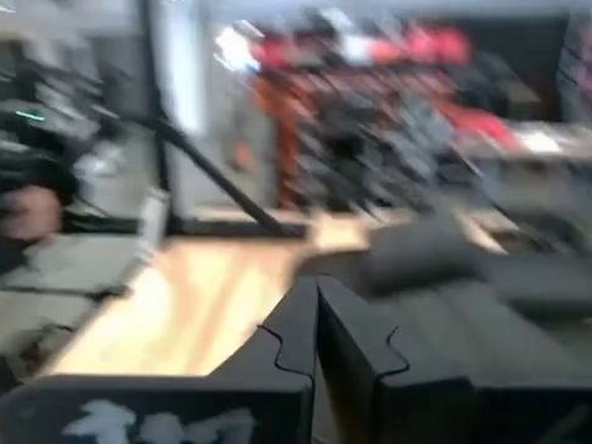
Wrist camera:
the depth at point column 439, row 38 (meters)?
1.98 m
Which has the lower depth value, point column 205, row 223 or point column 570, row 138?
Point column 205, row 223
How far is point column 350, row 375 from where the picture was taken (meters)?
0.07 m
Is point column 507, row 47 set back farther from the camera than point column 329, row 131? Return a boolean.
True
